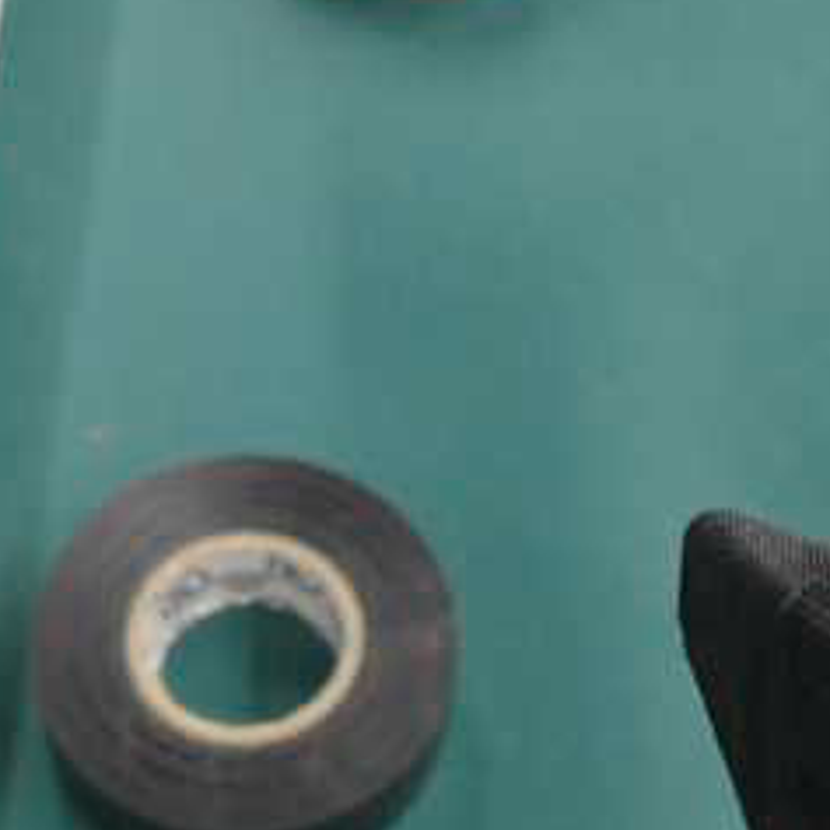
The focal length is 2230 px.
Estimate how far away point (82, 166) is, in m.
0.416
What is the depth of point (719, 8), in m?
0.436
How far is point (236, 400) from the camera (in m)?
0.388
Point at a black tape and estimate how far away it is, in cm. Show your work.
Location: (194, 541)
Edge pixels: (36, 668), (453, 668)
Size in the image = 453 - 36 = 417 px
Real size ≈ 6.4 cm
Depth = focal length * real size / size in the image = 2230 * 6.4 / 417 = 34.2 cm
